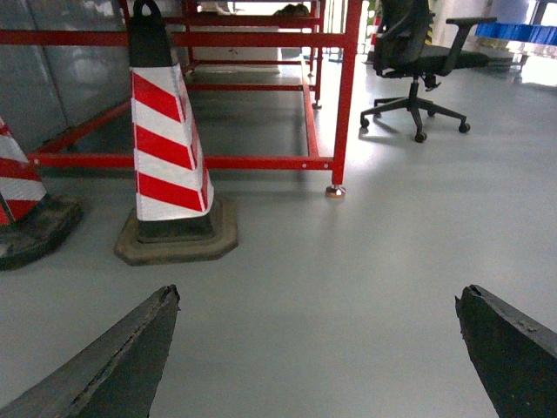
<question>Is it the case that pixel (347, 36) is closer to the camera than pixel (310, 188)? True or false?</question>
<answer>true</answer>
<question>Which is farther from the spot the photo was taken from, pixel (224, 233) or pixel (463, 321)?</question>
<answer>pixel (224, 233)</answer>
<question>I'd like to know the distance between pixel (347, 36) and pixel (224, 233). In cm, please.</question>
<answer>approximately 72.2 cm</answer>
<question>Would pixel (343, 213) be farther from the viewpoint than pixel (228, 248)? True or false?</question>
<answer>true</answer>
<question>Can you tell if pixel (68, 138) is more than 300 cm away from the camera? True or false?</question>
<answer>false</answer>
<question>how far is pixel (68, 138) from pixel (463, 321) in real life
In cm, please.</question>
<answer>approximately 183.3 cm</answer>
